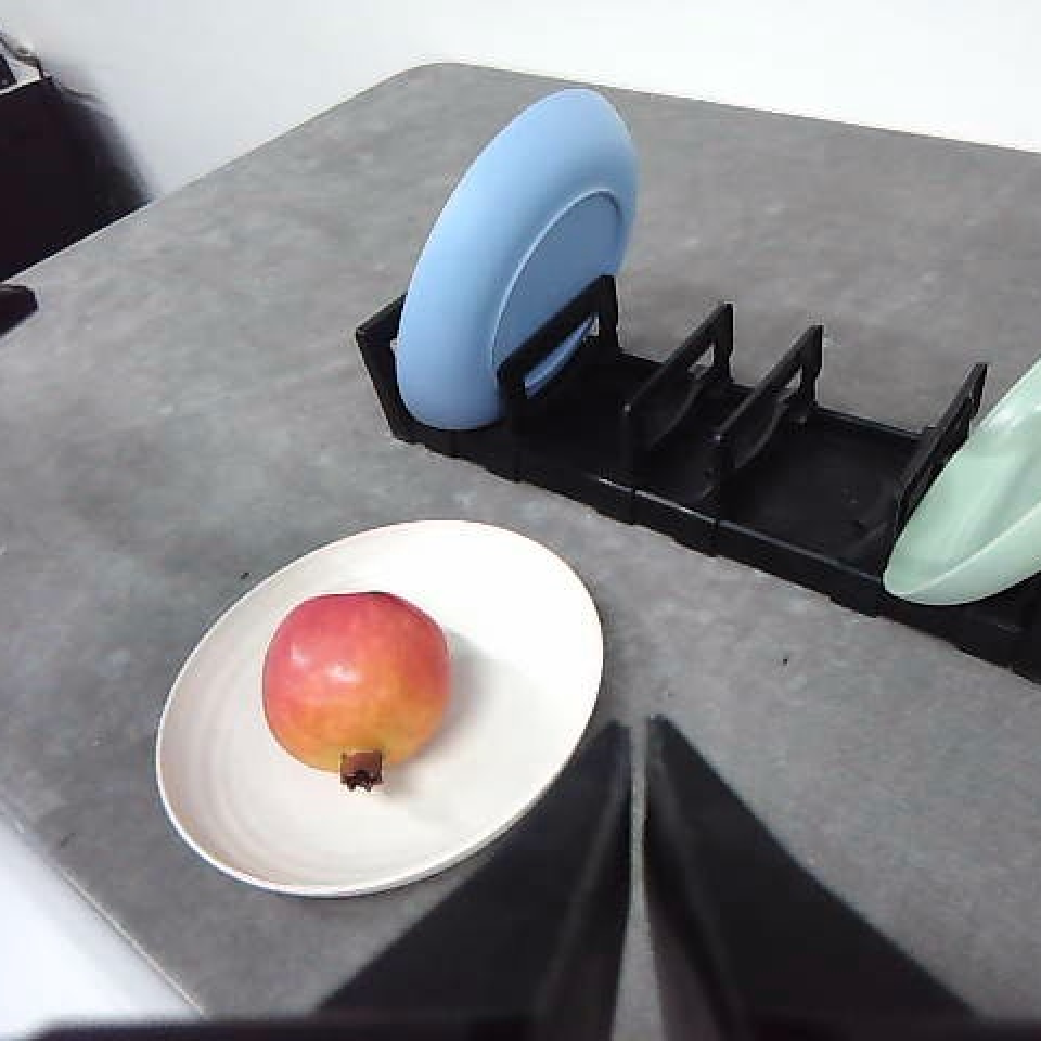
Q1. Depth to the blue plate at 536,217, please. Give it in centimeters. Answer in JSON.
A1. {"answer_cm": 47.2}

Q2. From end to end, how long is the blue plate at 536,217 (centimeters)? Answer in JSON.
A2. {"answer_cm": 18.2}

